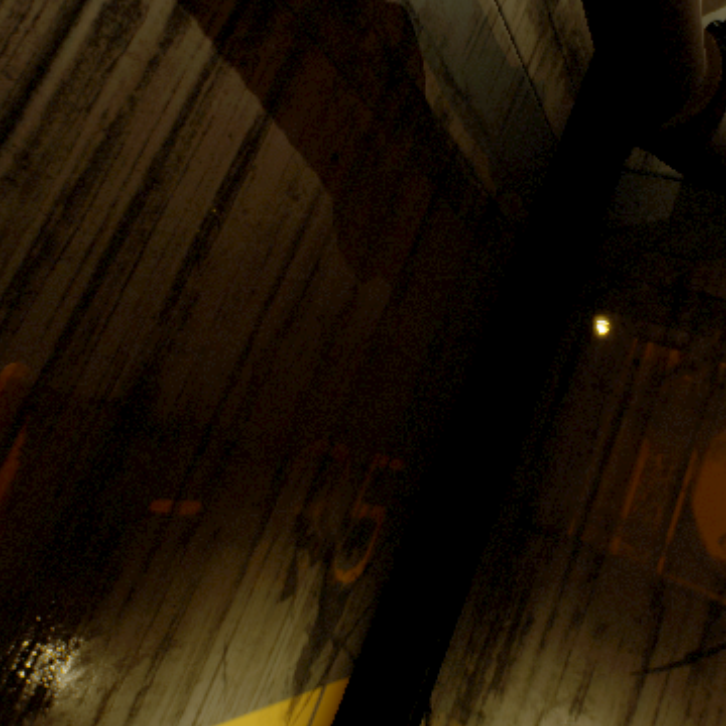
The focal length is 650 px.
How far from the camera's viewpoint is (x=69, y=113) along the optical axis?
1919mm

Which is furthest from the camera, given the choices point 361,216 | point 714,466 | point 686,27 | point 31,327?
point 714,466

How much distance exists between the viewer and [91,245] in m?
2.12

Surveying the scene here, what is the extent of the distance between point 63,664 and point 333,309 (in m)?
1.68

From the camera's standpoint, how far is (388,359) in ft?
12.2

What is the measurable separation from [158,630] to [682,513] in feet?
9.87

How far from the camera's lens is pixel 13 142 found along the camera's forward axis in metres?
1.84

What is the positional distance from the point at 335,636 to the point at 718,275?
11.3 ft

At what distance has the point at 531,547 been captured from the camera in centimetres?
438

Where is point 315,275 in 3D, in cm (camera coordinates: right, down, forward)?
(-20, -41, 298)

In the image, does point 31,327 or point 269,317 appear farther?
point 269,317

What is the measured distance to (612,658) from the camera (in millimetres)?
3992

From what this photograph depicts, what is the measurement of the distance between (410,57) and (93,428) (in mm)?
2115

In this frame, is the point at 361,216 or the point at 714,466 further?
the point at 714,466

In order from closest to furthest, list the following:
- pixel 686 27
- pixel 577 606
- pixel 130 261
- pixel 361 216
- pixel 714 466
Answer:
pixel 130 261 → pixel 686 27 → pixel 361 216 → pixel 714 466 → pixel 577 606

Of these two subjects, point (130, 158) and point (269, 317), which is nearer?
point (130, 158)

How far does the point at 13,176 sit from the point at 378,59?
1.63 metres

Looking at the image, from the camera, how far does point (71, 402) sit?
88.9 inches

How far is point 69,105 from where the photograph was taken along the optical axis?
1.91m

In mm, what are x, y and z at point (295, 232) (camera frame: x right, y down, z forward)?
(-271, -567, 2786)

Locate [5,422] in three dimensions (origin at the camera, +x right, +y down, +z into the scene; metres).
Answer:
(-1.02, 0.15, 2.11)

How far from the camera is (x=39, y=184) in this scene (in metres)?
1.93

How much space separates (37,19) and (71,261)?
2.21ft
